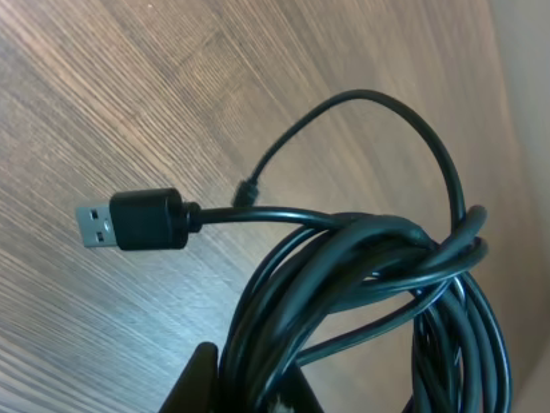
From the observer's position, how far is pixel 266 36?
29.8 centimetres

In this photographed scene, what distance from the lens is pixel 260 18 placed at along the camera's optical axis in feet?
0.961

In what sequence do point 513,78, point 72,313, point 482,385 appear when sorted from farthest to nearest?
point 513,78, point 72,313, point 482,385

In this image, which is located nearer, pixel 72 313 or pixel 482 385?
pixel 482 385

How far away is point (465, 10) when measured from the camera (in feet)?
1.456

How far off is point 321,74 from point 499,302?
0.525 metres

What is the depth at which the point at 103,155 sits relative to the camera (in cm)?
24.4

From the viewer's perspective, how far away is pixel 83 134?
23.4 cm

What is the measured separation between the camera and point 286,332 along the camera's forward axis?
8.3 centimetres

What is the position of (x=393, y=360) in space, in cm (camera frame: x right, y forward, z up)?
(13.8, 51.6, -18.1)

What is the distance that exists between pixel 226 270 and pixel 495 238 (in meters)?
0.453

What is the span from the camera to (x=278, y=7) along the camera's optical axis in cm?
30.0

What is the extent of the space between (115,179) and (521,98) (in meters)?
0.508

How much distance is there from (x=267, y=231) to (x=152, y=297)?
0.333ft

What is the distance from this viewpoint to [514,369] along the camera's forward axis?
806 mm

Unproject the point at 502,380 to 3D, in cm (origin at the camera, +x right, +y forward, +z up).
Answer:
(6.0, 11.8, -4.6)

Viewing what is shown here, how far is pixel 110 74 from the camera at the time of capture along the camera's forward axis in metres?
0.237

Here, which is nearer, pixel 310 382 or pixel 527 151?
pixel 310 382

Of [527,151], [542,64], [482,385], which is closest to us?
[482,385]

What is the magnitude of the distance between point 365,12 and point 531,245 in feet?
1.764

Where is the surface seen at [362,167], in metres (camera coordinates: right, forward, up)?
(0.078, 0.396, 0.035)

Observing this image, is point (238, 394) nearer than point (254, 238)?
Yes

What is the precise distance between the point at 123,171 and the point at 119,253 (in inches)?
2.01
